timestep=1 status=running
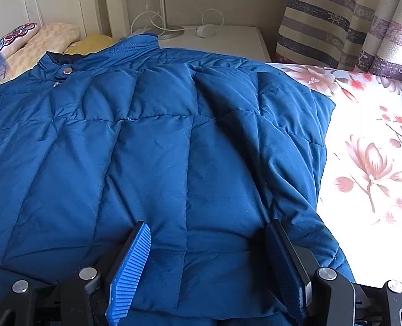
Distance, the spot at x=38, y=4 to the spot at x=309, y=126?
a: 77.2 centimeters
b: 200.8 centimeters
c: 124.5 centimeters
c: 124.5 centimeters
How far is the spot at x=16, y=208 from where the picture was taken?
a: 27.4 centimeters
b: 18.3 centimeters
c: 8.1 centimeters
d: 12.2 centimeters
d: 12.2 centimeters
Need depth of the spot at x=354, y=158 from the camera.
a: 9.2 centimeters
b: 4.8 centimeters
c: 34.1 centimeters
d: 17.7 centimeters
d: 17.7 centimeters
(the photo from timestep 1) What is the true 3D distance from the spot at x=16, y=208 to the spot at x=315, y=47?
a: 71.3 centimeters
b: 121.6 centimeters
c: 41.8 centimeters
a: 71.3 centimeters
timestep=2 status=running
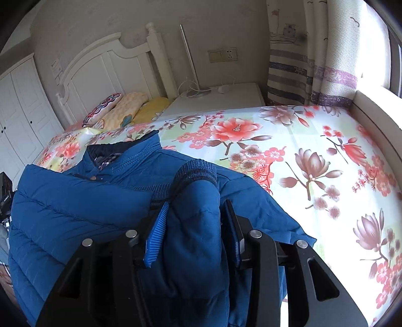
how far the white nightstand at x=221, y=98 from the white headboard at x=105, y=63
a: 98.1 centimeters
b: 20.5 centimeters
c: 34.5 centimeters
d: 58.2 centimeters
a: 98.1 centimeters
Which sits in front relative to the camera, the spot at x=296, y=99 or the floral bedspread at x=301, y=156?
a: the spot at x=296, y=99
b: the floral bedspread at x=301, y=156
b: the floral bedspread at x=301, y=156
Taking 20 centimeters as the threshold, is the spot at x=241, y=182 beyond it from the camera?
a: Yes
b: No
b: No
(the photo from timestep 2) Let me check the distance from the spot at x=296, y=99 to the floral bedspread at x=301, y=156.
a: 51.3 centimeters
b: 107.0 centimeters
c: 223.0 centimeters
a: 51.3 centimeters
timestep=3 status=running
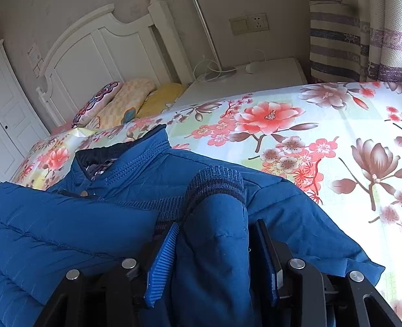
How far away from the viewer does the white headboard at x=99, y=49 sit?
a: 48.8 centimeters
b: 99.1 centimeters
b: 99.1 centimeters
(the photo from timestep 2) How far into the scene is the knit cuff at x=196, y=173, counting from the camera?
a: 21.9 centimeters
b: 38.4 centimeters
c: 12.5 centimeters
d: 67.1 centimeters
c: 12.5 centimeters
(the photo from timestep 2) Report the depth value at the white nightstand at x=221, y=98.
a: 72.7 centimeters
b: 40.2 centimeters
a: 72.7 centimeters
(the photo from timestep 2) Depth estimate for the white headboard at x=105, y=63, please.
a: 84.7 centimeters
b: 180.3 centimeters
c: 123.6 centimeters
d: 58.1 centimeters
a: 84.7 centimeters
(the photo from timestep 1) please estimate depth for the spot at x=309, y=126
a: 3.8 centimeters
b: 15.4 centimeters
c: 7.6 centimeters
b: 15.4 centimeters
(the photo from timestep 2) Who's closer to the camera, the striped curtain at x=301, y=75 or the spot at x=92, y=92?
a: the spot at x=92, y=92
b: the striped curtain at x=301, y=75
b: the striped curtain at x=301, y=75
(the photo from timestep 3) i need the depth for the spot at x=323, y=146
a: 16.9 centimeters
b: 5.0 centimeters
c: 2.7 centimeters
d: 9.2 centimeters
a: 16.9 centimeters
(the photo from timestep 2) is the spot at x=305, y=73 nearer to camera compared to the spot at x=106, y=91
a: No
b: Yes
b: Yes
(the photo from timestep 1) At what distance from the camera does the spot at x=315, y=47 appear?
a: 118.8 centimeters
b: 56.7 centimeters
b: 56.7 centimeters
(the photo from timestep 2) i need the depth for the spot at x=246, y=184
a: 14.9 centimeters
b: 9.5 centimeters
a: 14.9 centimeters
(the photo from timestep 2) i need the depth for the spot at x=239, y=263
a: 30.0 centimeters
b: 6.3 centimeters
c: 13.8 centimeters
b: 6.3 centimeters
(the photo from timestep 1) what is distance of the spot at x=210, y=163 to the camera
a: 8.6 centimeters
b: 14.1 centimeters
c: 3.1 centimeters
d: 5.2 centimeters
b: 14.1 centimeters
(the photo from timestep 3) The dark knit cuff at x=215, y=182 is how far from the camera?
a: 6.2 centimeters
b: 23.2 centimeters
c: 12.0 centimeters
c: 12.0 centimeters
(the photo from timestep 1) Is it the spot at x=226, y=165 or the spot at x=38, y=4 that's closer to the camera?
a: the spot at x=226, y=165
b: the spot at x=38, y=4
a: the spot at x=226, y=165
